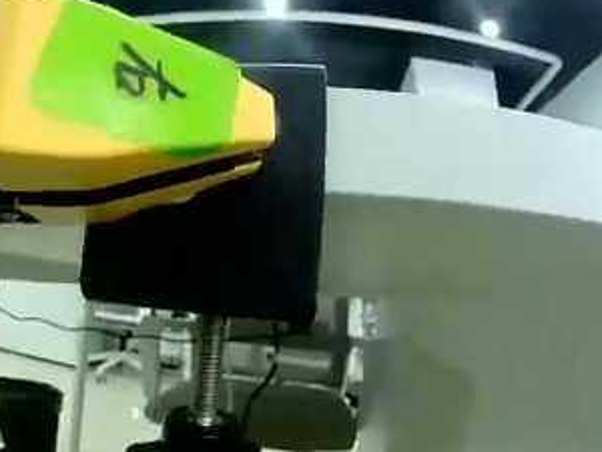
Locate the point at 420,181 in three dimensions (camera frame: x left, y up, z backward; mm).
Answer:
(-26, 9, -88)

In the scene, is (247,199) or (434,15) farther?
(434,15)

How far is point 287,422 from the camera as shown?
91.2cm

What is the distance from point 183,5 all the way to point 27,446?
326.2 cm

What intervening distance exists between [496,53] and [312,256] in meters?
4.055

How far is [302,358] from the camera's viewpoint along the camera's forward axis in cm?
129.2

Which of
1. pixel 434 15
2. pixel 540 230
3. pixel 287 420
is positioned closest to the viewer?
pixel 540 230

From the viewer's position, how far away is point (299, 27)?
3271mm

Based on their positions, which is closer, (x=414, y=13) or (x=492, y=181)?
(x=492, y=181)

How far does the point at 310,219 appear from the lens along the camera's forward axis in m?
0.082

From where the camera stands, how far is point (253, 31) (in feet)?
10.856

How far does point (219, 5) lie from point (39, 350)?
3134 mm

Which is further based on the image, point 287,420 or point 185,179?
point 287,420

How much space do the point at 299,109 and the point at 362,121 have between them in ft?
0.046

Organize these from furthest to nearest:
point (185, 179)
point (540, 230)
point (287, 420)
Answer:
point (287, 420), point (540, 230), point (185, 179)

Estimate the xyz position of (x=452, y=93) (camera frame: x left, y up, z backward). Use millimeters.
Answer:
(-1305, 1088, -3267)

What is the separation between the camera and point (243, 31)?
3319 millimetres

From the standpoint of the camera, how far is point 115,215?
79 millimetres

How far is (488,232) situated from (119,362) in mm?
3183

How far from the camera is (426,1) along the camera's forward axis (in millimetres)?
2981

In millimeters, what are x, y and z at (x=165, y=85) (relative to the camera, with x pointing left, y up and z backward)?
(17, 19, -53)

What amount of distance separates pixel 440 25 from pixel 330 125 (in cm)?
378.1

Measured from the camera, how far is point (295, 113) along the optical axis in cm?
8.5
